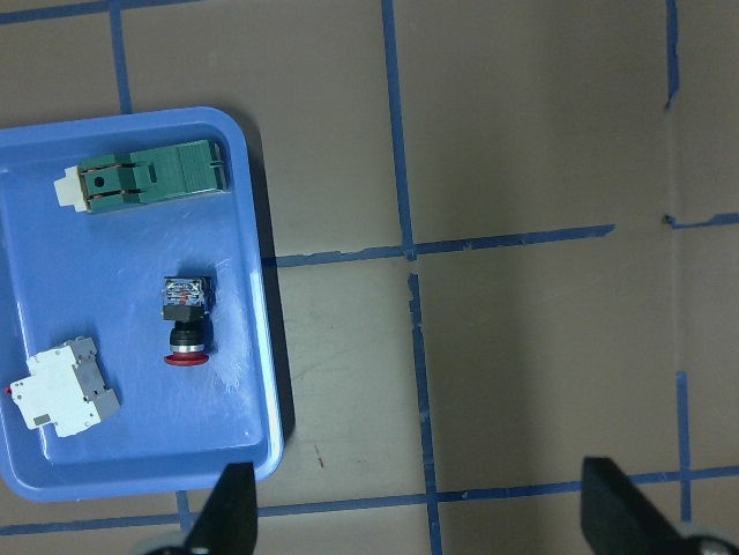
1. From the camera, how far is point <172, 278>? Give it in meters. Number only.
0.481
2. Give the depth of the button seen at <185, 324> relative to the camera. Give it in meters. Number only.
0.485
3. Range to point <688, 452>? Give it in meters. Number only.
0.516
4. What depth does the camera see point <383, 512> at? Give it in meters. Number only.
0.531
